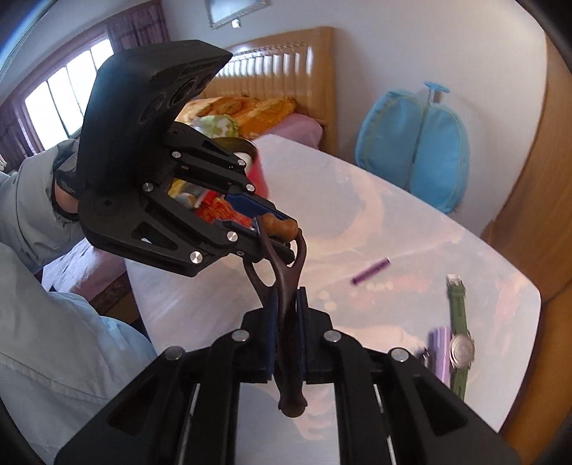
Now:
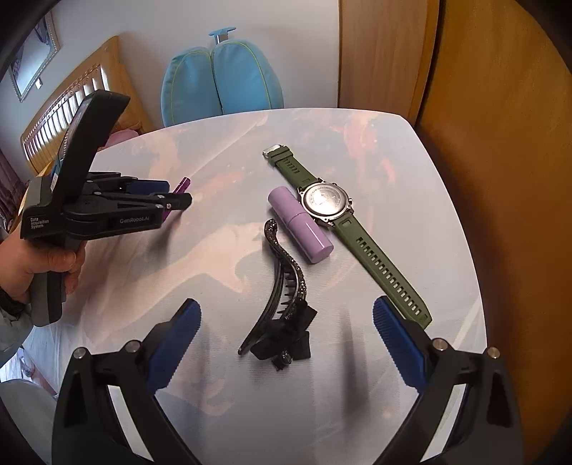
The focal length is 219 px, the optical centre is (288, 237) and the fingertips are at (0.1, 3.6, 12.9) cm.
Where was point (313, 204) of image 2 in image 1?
[455, 350]
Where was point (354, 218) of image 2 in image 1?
[466, 373]
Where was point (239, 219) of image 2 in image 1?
[409, 328]
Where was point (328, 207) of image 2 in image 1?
[461, 358]
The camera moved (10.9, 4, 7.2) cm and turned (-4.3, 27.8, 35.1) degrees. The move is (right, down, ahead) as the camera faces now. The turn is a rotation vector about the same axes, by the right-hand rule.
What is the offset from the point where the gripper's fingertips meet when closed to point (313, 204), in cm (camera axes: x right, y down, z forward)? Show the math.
Match in image 1: (455, 350)
Lens distortion: significant, but it mostly cancels in the depth
Corrected for the turn = (455, 350) rotated by (4.3, -27.8, -35.1) degrees = (348, 247)
Parallax in y = 247 − 204 = 43 px
Pixels from centre = 247 − 237 = 10 px
Depth = (focal length × move down − pixels from centre × move ahead) / parallax = (219 × 4 − 10 × 7.2) / 43 = (876 − 72) / 43 = 804 / 43 = 18.7 cm
Right of the camera = (x − centre x) × depth / focal length = (313 − 288) × 18.7 / 219 = 2.1 cm
Down from the camera = (y − centre y) × depth / focal length = (204 − 237) × 18.7 / 219 = -2.8 cm
Offset = (right, down, depth) − fingertips = (2.1, -2.8, 18.7) − (0.1, 3.6, 12.9) = (2.0, -6.4, 5.8) cm
Between the fingers? no
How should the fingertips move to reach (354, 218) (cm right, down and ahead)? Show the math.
Match in image 1: (466, 373)
Lens distortion: significant, but it mostly cancels in the depth
Corrected for the turn = (466, 373) rotated by (4.3, -27.8, -35.1) degrees = (361, 256)
Parallax in y = 256 − 218 = 38 px
Pixels from centre = 256 − 237 = 19 px
Depth = (focal length × move down − pixels from centre × move ahead) / parallax = (219 × 4 − 19 × 7.2) / 38 = (876 − 136.8) / 38 = 739.2 / 38 = 19.5 cm
Right of the camera ≈ 6.0 cm
Down from the camera ≈ -1.8 cm
Offset = (right, down, depth) − fingertips = (6.0, -1.8, 19.5) − (0.1, 3.6, 12.9) = (5.9, -5.4, 6.6) cm
Between the fingers? no
